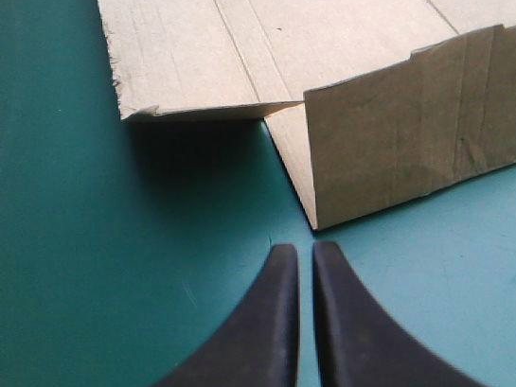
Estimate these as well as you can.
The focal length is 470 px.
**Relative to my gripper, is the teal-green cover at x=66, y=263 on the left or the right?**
Left.

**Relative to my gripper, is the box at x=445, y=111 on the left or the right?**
Right.

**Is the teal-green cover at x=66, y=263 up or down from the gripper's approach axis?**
Down.

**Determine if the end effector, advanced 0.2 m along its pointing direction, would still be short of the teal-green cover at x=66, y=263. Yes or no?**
No.

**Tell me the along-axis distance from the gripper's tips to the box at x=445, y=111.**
14.9 cm.

